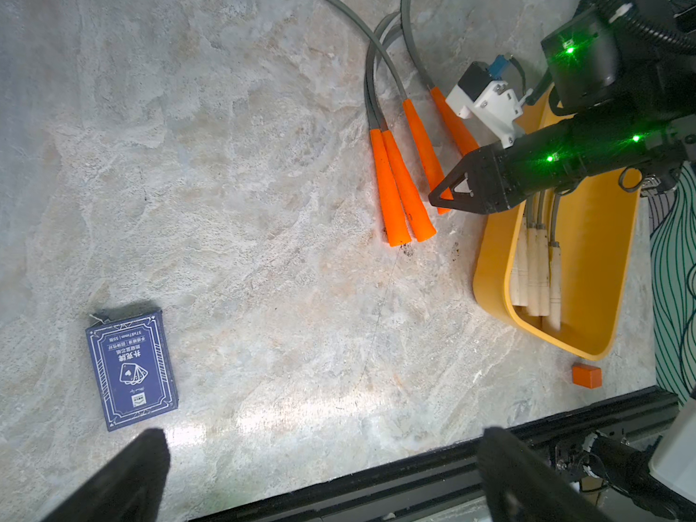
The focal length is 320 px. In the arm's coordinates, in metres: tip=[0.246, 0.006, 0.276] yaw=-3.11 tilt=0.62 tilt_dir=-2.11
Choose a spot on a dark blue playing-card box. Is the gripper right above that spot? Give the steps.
Dark blue playing-card box: pixel (128, 346)
Spot straight below the gripper: (233, 320)
Gap right in the image ≈ -0.096 m
Gap up in the image ≈ -0.015 m
Image right, in the arm's axes = (cos(yaw), sin(yaw)) = (cos(-3.11), sin(-3.11)) = (-1.000, -0.032)
Image up, in the arm's axes = (-sin(yaw), cos(yaw)) = (0.032, -1.000)
Move = gap right × image right + gap up × image up = -0.096 × (-1.000, -0.032) + (-0.015) × (0.032, -1.000) = (0.096, 0.018) m
Target = tip + move = (0.246, 0.006) + (0.096, 0.018) = (0.342, 0.024) m
Length of the move = √(0.096² + 0.018²) = 0.098 m
Lined up (within 0.02 m)? 0.098 ≥ 0.02, so no
